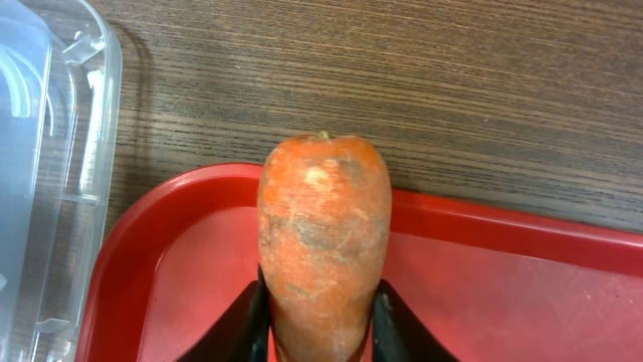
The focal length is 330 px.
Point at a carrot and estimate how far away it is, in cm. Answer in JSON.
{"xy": [325, 187], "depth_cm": 7.6}
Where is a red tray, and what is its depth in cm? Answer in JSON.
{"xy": [518, 283], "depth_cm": 12.8}
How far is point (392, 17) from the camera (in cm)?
13.1
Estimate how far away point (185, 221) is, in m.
0.123
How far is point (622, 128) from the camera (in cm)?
13.2
